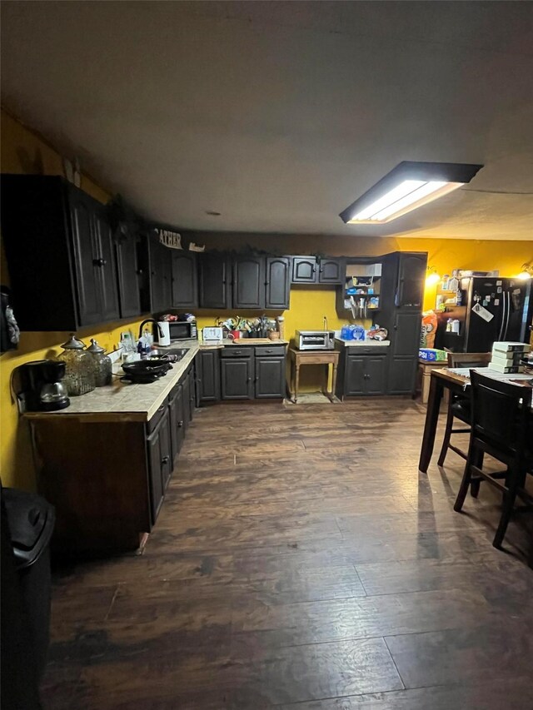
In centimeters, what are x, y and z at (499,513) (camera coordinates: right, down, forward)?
(169, 115, 222)

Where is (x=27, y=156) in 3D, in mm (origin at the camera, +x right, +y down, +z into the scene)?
(-1290, -1072, 1653)

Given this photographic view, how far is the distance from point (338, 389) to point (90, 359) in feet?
11.5

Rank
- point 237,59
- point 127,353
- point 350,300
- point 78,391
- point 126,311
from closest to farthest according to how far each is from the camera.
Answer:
point 237,59, point 78,391, point 126,311, point 127,353, point 350,300

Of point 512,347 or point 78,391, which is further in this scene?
point 512,347

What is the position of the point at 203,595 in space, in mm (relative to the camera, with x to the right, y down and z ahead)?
(-327, 1252, 1591)

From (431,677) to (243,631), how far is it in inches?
31.6

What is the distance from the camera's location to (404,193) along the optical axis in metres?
2.62

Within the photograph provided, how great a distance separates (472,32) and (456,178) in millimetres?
1318

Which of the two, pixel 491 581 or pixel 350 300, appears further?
pixel 350 300

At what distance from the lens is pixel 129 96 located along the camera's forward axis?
1349 millimetres

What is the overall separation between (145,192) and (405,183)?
212 centimetres

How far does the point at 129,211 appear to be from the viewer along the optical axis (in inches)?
96.7

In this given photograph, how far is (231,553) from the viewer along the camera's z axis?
6.06ft

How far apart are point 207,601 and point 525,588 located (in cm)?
169

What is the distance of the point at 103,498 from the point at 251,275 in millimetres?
3220

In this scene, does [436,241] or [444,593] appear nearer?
[444,593]

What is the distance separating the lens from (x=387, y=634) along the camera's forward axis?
1.41 meters

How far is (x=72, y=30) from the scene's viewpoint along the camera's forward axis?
1.01m

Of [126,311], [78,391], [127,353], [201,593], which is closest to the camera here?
[201,593]

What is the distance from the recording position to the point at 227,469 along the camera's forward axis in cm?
272

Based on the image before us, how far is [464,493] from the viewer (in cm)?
218

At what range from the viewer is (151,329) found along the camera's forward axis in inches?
162
